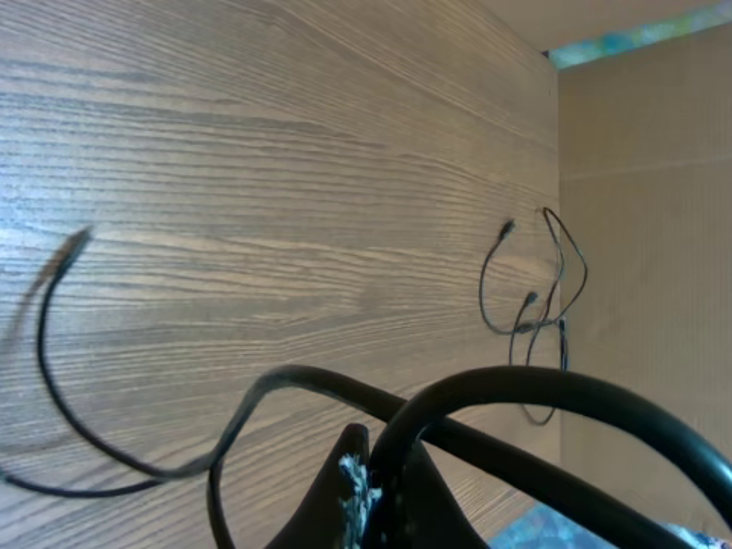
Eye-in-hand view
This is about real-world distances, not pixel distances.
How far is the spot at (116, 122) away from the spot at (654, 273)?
about 81.9 cm

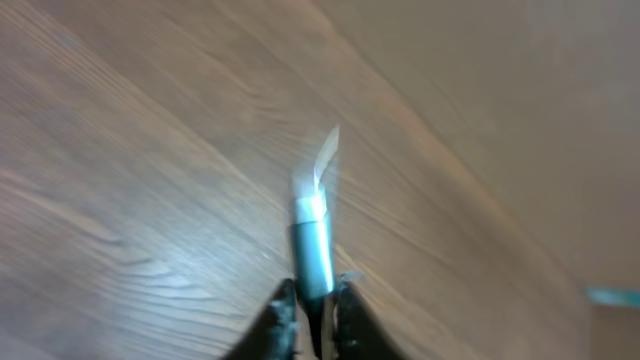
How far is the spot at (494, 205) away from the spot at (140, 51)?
about 81.6 cm

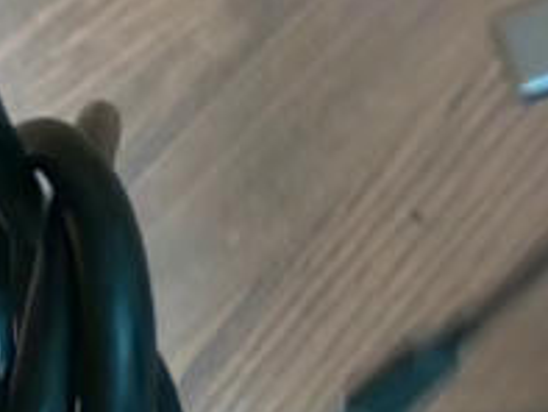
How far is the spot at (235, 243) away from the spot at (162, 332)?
about 5.7 cm

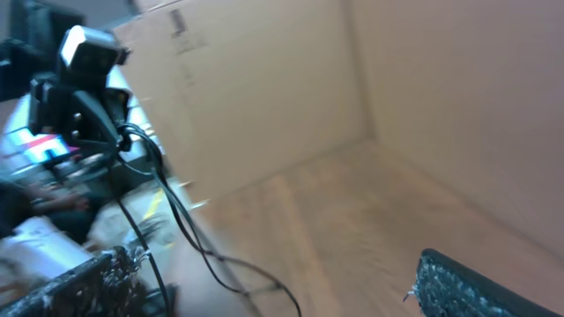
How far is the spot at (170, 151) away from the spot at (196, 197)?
about 20.6 cm

